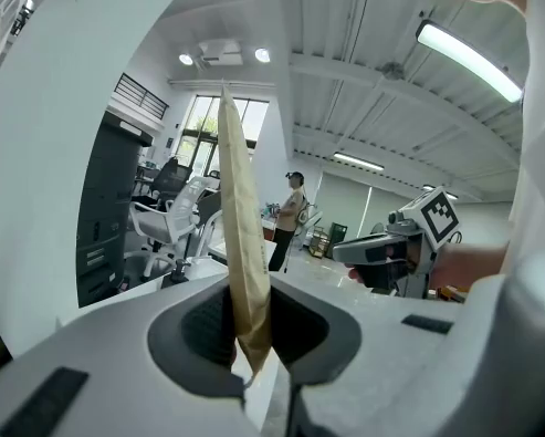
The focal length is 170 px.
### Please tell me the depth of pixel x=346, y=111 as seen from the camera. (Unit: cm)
231

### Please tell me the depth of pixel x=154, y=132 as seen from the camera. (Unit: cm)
495

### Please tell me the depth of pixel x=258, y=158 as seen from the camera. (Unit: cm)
524

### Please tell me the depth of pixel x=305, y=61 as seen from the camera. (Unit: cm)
138

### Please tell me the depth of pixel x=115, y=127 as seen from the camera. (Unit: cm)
37

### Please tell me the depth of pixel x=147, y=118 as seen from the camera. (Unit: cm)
440

